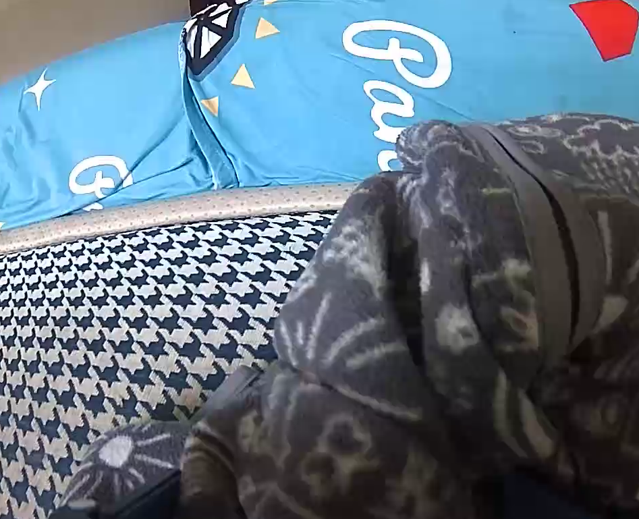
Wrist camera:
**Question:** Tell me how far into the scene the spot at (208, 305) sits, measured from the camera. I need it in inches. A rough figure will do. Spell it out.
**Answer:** twelve inches

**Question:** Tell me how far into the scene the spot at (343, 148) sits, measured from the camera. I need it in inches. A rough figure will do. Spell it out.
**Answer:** sixteen inches

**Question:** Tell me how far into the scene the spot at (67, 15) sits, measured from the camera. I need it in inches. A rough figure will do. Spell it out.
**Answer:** fifty-two inches

